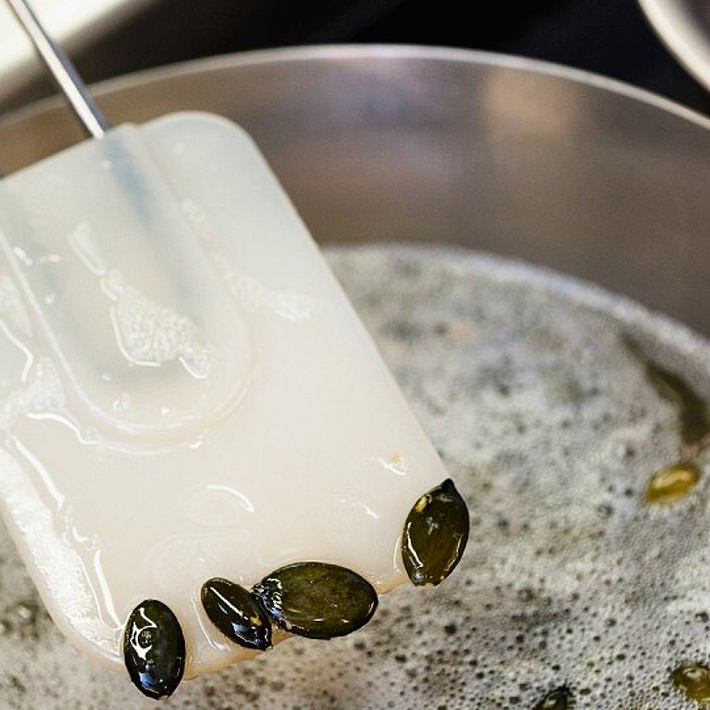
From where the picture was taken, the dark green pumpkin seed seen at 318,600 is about 9.6 inches away.
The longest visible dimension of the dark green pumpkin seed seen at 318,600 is 0.5 inches.
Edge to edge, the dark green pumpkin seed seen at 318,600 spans 0.3 inches.
